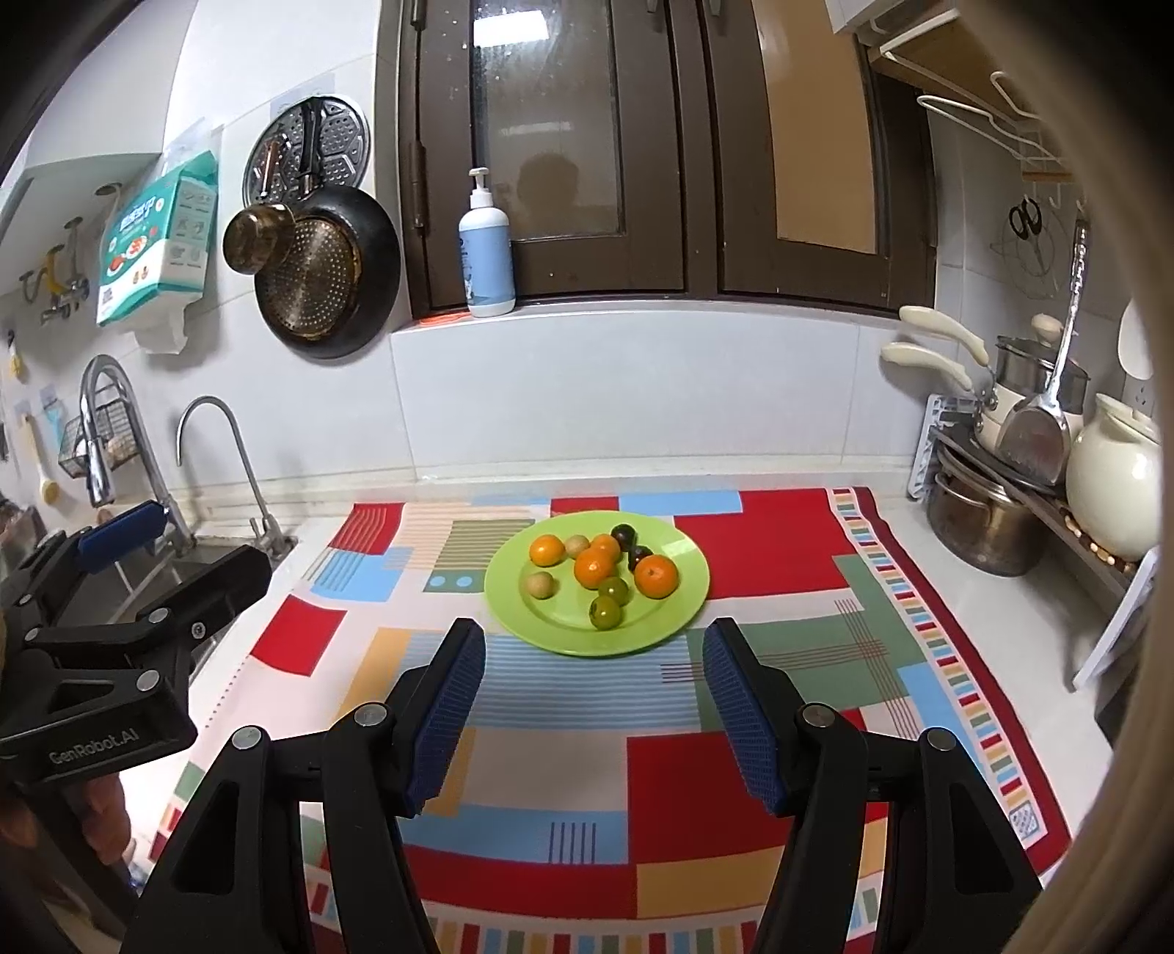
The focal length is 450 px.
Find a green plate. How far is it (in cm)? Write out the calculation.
Location: (683, 594)
Edge pixels: (483, 584), (709, 584)
Span in pixels = 709 - 483 = 226 px
Actual span ≈ 21.6 cm
Distance from the camera = focal length · actual span / span in pixels = 450 · 21.6 / 226 = 43.0 cm
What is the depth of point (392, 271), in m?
0.430
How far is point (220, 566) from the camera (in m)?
0.098
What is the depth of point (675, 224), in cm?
47.6
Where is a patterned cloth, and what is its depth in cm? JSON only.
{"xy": [660, 792], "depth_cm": 25.3}
